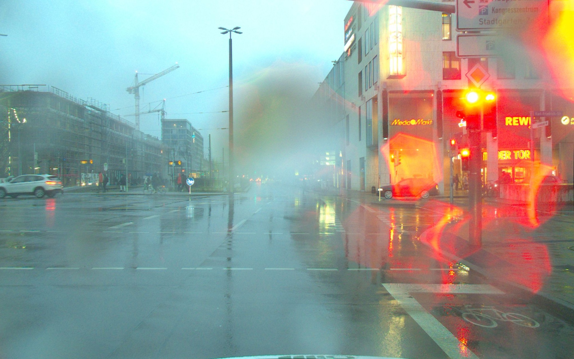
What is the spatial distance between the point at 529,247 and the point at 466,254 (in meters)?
1.72

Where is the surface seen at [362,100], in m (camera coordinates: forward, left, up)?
(52.05, -7.67, 7.79)

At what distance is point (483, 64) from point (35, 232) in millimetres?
11638

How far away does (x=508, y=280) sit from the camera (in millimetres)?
7181

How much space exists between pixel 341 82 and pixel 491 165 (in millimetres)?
19236

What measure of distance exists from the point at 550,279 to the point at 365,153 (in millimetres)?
44806

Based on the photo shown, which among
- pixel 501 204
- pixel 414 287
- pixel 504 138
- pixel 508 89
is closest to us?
pixel 414 287

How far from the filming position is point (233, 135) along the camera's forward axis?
1797 inches

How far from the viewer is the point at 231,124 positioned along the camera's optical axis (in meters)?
45.5

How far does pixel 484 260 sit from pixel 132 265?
6.29 meters

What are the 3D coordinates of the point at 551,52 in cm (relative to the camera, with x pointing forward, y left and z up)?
(1047, -563, 257)

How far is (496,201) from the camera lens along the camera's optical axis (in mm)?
25581

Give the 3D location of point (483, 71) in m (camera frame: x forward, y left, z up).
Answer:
(10.66, -4.23, 2.22)

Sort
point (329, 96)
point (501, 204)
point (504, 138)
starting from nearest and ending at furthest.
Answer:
point (501, 204), point (504, 138), point (329, 96)

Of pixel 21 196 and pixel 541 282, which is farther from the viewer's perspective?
pixel 21 196

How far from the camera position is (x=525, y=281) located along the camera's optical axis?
22.7ft

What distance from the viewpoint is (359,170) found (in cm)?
5464

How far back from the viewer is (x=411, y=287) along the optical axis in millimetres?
6758

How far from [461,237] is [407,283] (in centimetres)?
534

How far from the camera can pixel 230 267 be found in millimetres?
7967

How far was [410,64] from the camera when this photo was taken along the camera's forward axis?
10.9 meters

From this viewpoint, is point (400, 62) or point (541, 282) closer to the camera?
point (541, 282)

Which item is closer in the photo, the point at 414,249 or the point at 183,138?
the point at 414,249
